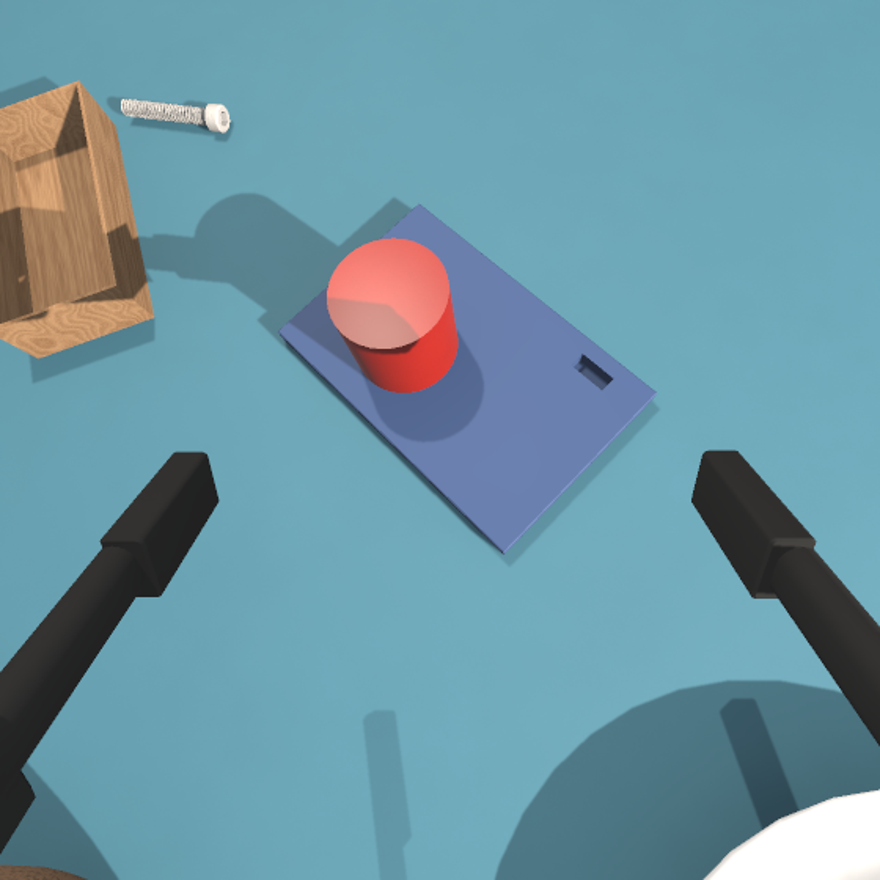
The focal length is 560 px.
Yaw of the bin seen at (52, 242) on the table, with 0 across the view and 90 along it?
71 degrees.
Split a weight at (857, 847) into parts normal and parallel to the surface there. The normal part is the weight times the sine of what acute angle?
61 degrees.
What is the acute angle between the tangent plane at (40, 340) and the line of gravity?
0 degrees.
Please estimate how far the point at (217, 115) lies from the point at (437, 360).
0.18 metres.
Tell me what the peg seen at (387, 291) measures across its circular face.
0.04 metres.
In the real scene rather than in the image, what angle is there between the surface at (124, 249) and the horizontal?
90 degrees.
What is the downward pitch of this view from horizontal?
73 degrees.
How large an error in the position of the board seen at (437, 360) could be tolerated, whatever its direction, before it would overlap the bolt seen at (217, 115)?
0.11 metres.
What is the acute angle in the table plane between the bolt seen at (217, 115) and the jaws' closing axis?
13 degrees.
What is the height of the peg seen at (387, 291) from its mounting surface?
0.04 metres.
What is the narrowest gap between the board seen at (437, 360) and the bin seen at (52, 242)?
0.06 metres.
